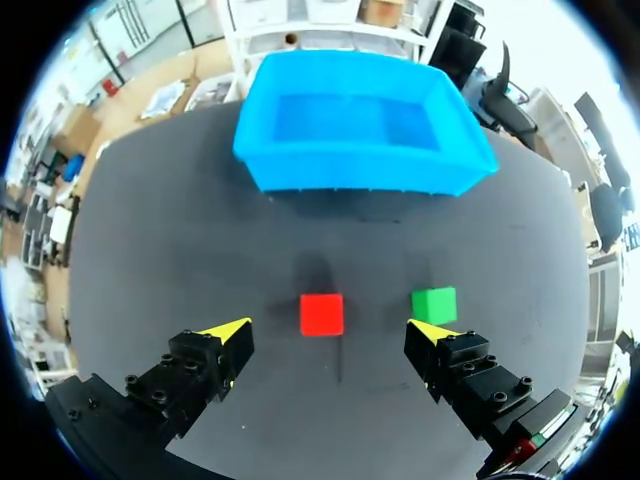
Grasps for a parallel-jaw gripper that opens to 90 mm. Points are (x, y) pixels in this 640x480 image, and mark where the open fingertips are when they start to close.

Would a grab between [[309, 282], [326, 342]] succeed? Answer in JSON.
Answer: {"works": true}

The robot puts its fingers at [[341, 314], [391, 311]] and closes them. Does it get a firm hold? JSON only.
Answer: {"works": false, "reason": "finger_hits_object"}

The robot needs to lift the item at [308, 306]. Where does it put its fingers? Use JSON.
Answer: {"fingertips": [[289, 311], [352, 312]]}

